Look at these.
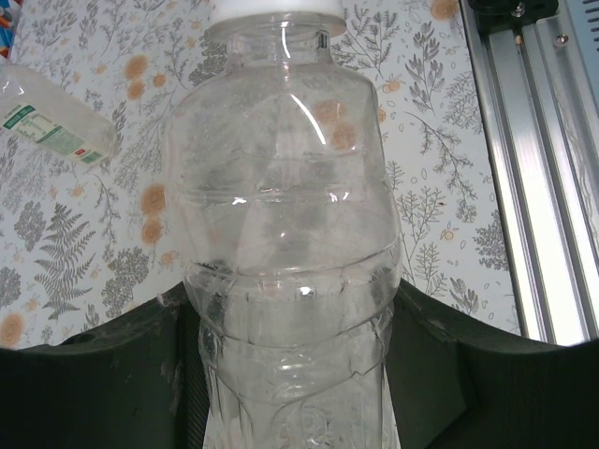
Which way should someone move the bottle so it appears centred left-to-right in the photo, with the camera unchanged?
right
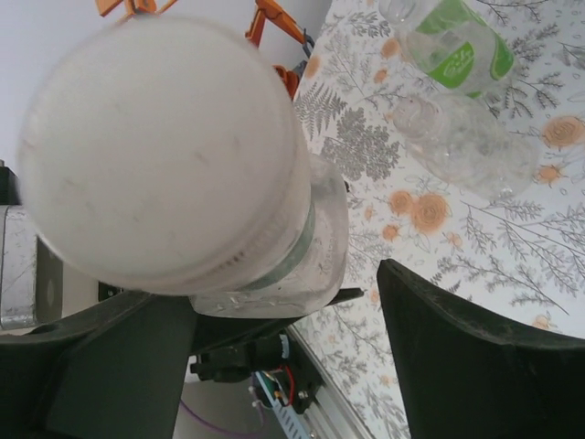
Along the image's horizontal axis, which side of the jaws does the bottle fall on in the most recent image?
right
